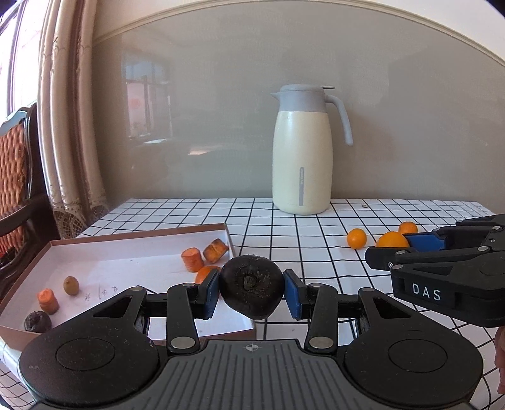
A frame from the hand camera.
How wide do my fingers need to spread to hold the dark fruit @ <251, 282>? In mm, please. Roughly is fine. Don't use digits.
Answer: forty millimetres
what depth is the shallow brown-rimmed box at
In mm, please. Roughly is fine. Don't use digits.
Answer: three hundred twenty-seven millimetres
